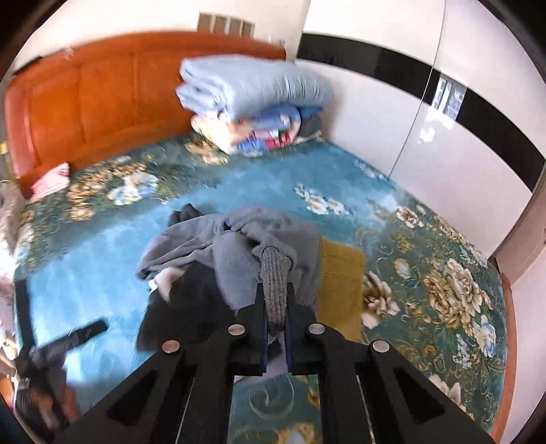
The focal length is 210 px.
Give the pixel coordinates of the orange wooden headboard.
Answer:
(85, 102)

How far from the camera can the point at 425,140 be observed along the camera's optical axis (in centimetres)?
99.2

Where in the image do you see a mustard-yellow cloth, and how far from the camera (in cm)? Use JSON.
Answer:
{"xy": [341, 273], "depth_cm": 41.1}

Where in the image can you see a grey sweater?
(273, 290)

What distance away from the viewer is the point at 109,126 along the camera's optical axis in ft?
2.084

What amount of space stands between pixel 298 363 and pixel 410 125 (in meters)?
1.510

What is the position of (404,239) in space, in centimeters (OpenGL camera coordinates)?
(46.0, -2.4, -61.6)

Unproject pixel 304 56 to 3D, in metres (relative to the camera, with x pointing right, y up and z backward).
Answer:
(0.258, 1.387, -1.194)

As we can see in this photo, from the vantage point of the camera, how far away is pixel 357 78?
3.487 ft

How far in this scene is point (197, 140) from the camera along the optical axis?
895 millimetres

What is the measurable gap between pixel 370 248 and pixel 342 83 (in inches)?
50.91

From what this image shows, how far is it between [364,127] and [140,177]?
1.413 metres

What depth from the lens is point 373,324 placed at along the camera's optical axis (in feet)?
1.258

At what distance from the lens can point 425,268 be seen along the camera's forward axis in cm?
53.0

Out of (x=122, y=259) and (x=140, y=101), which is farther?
(x=140, y=101)

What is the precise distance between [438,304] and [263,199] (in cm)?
63.1

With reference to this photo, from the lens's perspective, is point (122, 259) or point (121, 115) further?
point (121, 115)

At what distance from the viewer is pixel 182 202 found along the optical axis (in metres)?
0.582

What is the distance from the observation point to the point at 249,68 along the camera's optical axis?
0.608 metres

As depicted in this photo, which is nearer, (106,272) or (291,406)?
(291,406)
